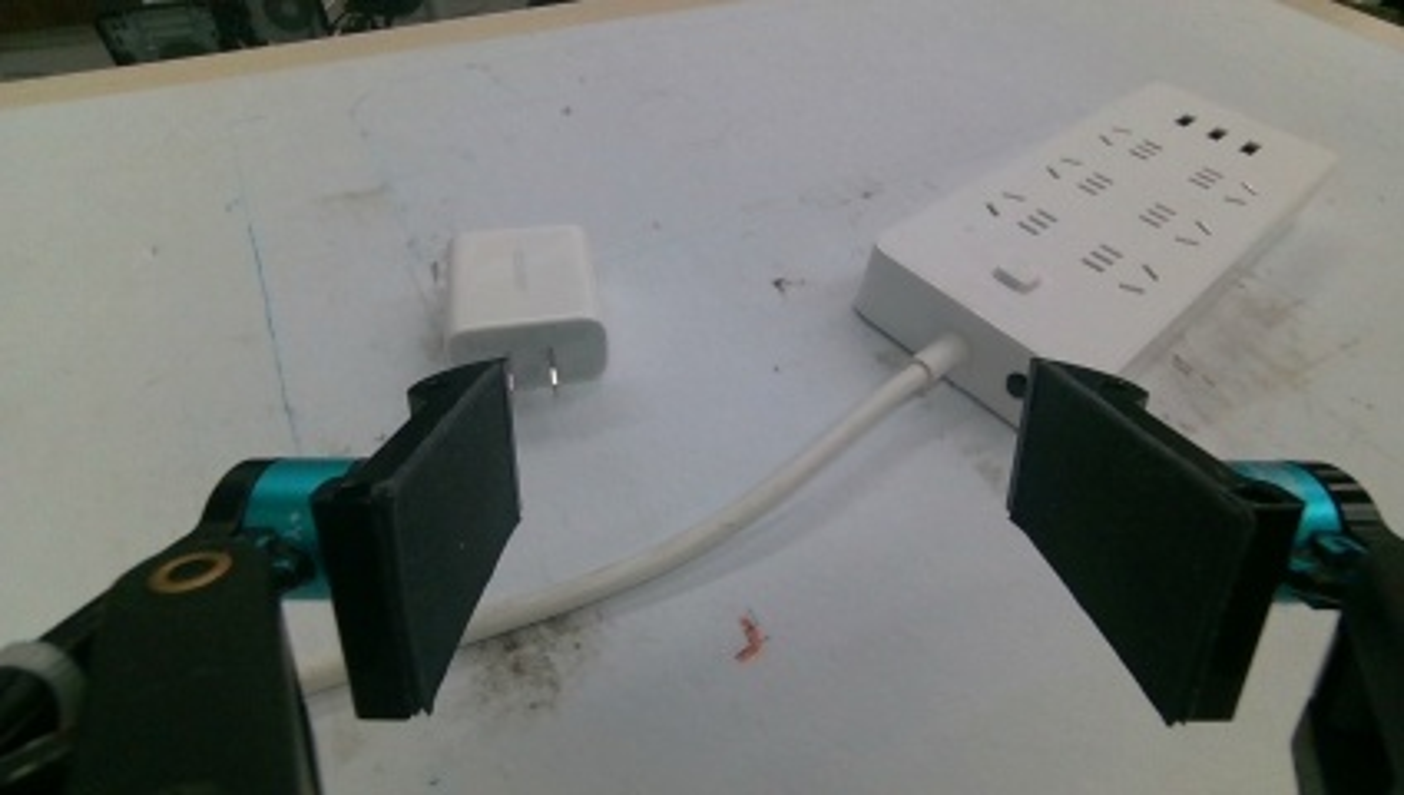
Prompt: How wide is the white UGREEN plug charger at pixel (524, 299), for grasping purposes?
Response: Approximately 43 millimeters.

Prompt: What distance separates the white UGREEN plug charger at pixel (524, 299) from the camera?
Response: 209 millimeters or so.

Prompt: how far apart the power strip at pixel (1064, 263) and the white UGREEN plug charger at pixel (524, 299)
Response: The distance is about 174 millimeters.

